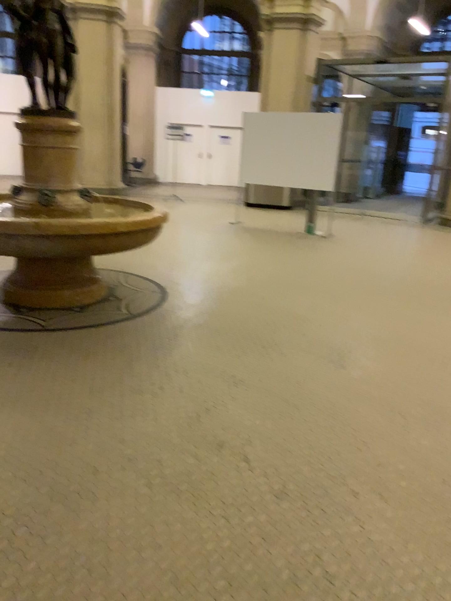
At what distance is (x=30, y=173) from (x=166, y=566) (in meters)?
3.26

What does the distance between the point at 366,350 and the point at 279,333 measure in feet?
2.15

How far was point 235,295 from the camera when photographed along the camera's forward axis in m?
4.70

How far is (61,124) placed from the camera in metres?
4.00

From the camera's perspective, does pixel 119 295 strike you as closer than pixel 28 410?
No

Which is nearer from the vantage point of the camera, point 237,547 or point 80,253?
point 237,547

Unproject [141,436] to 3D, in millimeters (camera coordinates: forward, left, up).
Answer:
(2391, 400, -683)

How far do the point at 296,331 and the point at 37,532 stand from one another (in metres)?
2.54

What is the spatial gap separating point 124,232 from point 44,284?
2.94 ft

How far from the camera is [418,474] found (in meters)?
2.23

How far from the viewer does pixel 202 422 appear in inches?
100

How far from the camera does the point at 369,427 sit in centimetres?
260

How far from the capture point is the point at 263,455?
7.57 feet

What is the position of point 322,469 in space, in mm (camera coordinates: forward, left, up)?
(2229, -434, -784)

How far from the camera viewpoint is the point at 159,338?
365cm

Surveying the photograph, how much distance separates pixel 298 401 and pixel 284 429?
32cm

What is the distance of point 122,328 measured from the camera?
12.5 ft

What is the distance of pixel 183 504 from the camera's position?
1.96 metres

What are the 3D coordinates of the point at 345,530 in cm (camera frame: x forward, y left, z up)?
(188, -45, -89)

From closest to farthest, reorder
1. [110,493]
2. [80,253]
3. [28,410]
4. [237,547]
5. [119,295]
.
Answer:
[237,547] → [110,493] → [28,410] → [80,253] → [119,295]

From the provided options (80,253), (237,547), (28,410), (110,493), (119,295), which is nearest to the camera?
(237,547)

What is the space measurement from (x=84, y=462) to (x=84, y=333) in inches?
63.4

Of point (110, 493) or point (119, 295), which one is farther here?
point (119, 295)
